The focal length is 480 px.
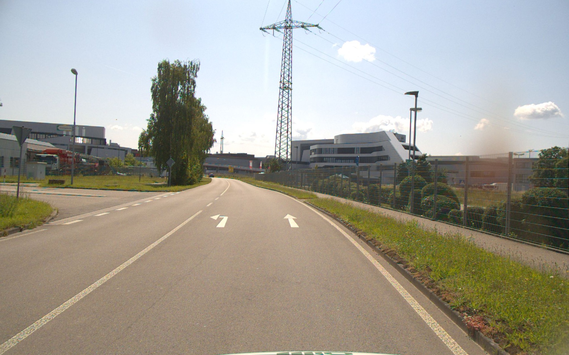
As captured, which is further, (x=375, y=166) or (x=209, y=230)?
(x=375, y=166)

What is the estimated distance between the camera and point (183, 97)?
57.6m

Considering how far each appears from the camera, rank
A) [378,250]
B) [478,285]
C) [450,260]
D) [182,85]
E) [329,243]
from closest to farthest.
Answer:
1. [478,285]
2. [450,260]
3. [378,250]
4. [329,243]
5. [182,85]

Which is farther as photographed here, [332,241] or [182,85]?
[182,85]

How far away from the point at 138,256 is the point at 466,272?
5740mm

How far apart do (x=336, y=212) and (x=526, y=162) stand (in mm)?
7867

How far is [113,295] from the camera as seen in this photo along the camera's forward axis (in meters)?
6.07

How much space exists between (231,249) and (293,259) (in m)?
1.66

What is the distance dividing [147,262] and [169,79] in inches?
1960

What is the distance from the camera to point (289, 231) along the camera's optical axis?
13.2 metres

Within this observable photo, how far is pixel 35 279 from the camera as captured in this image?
6.86 m

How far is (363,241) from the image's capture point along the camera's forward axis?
11214 mm

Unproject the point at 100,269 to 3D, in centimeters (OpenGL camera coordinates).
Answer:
(-302, -146, -765)

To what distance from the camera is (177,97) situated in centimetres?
5964

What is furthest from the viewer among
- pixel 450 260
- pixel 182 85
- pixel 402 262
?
pixel 182 85

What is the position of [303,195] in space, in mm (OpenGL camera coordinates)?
(979, -1372, -32213)

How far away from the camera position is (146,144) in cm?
5718

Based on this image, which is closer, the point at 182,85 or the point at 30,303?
the point at 30,303

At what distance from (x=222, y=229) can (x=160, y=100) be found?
4510cm

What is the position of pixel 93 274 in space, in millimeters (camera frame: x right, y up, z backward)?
(-2996, -1459, -7336)

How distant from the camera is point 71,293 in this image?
6119 millimetres

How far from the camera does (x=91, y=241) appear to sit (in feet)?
35.5

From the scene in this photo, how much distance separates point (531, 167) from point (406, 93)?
9.70 meters
